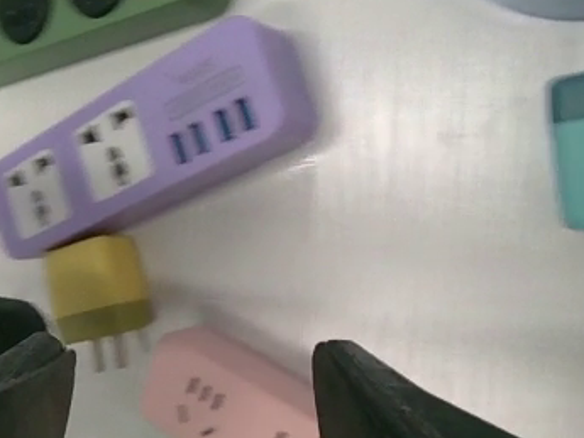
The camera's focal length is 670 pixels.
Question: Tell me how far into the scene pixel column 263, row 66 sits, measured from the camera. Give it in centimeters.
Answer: 24.3 centimeters from the camera.

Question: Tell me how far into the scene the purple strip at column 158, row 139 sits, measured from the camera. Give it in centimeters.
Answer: About 26.4 centimeters.

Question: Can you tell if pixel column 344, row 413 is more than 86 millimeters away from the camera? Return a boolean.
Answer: True

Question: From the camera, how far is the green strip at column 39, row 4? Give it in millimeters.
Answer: Around 288 millimeters.

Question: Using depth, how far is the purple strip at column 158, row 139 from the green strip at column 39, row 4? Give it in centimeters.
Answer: That's roughly 8.9 centimeters.

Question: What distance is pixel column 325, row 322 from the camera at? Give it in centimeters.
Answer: Roughly 26.8 centimeters.

